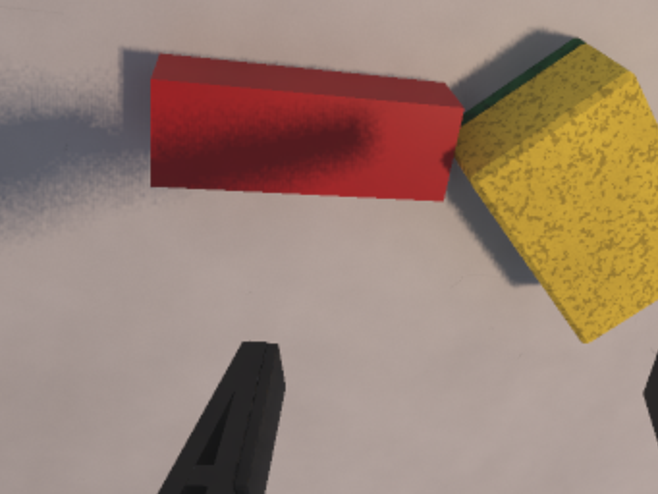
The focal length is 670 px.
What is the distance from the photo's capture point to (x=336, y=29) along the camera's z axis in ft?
0.669

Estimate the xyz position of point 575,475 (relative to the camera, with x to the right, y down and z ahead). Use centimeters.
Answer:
(12.6, 11.6, 33.9)

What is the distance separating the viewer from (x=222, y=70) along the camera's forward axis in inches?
7.78

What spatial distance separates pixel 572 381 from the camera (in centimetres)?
30.2

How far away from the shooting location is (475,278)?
0.863 feet

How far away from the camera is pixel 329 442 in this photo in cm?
30.2

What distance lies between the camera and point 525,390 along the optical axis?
0.301 m

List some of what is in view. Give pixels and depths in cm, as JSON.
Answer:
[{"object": "sponge", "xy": [585, 188], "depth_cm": 19.9}, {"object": "block", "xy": [300, 130], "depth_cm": 19.6}]

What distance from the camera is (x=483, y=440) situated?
315 millimetres

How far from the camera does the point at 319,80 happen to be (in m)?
0.202
